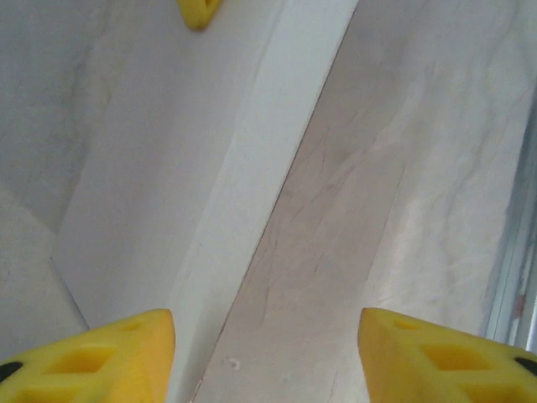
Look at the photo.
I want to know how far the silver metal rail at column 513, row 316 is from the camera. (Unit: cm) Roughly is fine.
25 centimeters
